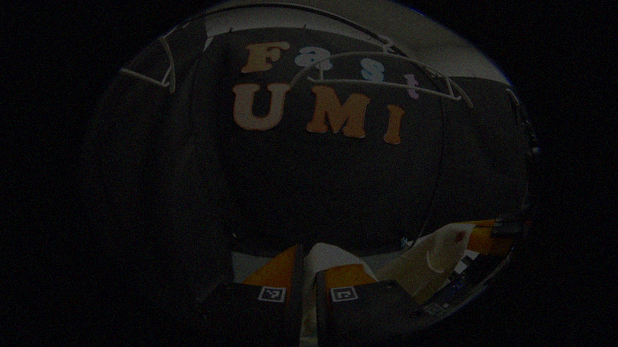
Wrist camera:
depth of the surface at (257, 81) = 28.3in
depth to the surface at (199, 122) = 28.5in
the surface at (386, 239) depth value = 49.8in
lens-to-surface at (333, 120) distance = 34.1in
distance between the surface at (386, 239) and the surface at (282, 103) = 61.8in
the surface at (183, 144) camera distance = 25.6in
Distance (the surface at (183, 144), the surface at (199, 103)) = 11.9in
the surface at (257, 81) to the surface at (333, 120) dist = 21.4in
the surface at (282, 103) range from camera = 31.2in
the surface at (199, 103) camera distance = 26.4in
